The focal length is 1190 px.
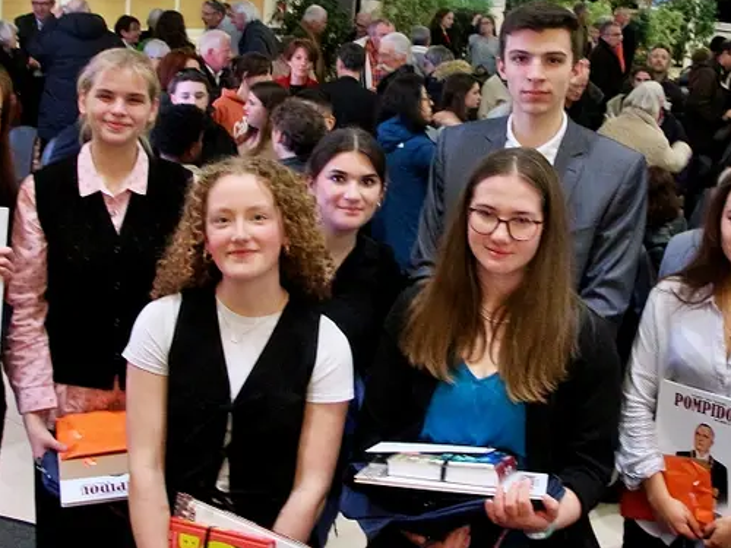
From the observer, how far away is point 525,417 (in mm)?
2546

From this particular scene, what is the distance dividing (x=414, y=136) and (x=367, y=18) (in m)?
8.03

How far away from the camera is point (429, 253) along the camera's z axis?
10.1 feet

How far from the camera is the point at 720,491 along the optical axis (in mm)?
2979

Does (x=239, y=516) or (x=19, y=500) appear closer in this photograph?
(x=239, y=516)

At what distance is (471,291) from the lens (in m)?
2.61

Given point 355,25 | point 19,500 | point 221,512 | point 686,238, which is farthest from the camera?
point 355,25

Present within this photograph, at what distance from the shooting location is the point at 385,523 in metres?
2.47

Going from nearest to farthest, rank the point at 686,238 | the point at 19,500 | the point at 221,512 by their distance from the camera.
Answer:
the point at 221,512 < the point at 686,238 < the point at 19,500

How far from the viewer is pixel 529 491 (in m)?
2.37

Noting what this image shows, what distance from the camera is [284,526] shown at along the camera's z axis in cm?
260

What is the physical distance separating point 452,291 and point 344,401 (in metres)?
0.34

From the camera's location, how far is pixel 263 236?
8.49 ft

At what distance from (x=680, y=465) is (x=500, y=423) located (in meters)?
0.69

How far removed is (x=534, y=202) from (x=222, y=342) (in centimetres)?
74

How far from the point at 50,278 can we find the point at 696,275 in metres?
1.66

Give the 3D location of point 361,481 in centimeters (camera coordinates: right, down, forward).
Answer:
(-1, 43, 246)

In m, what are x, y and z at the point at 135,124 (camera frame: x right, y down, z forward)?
(-0.58, -0.38, 3.03)

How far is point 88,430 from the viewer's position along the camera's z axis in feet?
9.52

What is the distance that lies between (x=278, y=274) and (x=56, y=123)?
18.0ft

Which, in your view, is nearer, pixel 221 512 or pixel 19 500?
pixel 221 512

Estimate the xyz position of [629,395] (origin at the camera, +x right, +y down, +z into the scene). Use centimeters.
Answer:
(68, 31, 308)

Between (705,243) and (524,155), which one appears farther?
(705,243)
